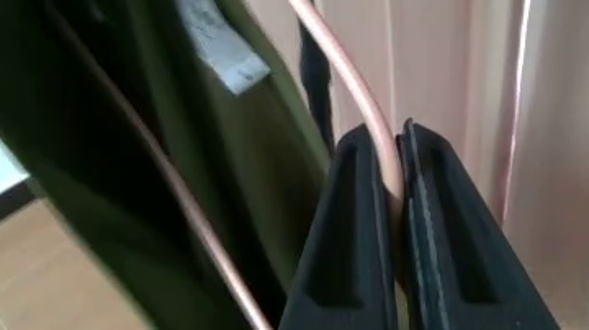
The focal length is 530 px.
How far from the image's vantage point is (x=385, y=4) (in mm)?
683

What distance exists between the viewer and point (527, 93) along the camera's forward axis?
63.4 cm

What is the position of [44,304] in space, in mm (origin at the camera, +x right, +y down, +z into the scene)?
(-700, 397, 1563)

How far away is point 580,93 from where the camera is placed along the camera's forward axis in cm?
58.5

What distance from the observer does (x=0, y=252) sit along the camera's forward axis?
1.759 metres

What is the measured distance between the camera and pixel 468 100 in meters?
0.702

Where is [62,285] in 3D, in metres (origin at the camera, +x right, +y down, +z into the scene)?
(-0.664, 0.349, 1.597)

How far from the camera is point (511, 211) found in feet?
2.605

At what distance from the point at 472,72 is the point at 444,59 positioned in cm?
4.1

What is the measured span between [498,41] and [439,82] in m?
0.119

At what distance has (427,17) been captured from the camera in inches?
25.84

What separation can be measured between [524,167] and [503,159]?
32mm

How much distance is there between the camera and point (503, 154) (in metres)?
0.727

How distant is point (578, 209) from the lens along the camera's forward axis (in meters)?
0.703

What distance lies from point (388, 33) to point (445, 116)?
148mm

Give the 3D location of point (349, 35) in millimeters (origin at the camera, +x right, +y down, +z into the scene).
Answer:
(84, -193, 777)
